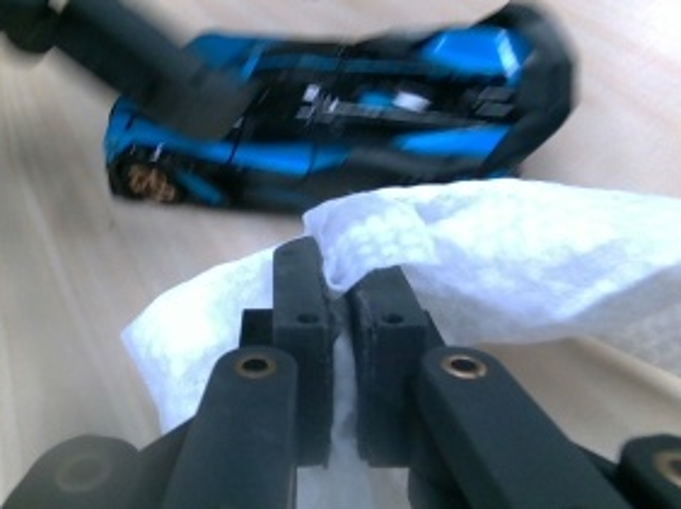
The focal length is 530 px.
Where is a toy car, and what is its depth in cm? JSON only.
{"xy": [428, 107], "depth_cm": 14.3}
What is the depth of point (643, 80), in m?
0.170
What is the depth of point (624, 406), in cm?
11.6
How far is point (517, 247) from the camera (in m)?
0.080
